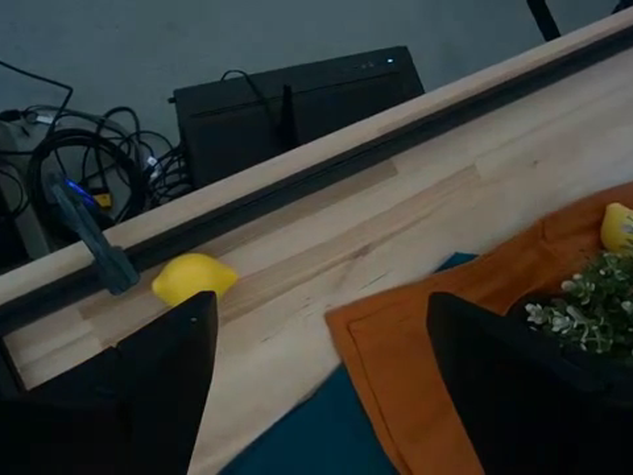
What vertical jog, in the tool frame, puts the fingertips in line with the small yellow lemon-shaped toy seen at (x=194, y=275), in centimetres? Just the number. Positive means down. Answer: 7.4
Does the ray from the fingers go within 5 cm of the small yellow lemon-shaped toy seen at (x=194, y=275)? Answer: no
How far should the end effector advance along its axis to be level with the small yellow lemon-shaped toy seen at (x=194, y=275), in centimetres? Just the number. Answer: 18.8
